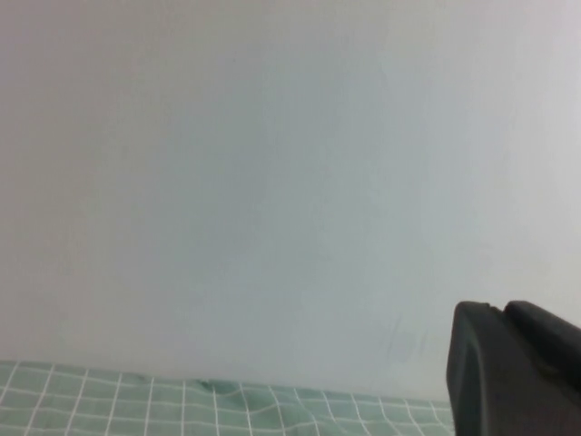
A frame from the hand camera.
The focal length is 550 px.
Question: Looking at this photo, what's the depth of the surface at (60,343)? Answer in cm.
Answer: 78.8 centimeters

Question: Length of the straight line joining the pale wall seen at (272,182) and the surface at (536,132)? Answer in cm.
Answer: 38.4 centimeters

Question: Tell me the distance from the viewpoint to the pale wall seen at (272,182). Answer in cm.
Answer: 75.0 centimeters

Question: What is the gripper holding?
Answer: Nothing visible.

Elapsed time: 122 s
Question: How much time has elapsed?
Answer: 122 seconds

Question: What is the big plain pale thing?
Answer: It looks like a bare wall.

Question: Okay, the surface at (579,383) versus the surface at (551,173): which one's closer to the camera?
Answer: the surface at (579,383)

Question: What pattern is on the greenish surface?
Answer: It has a grid of thin pale lines.

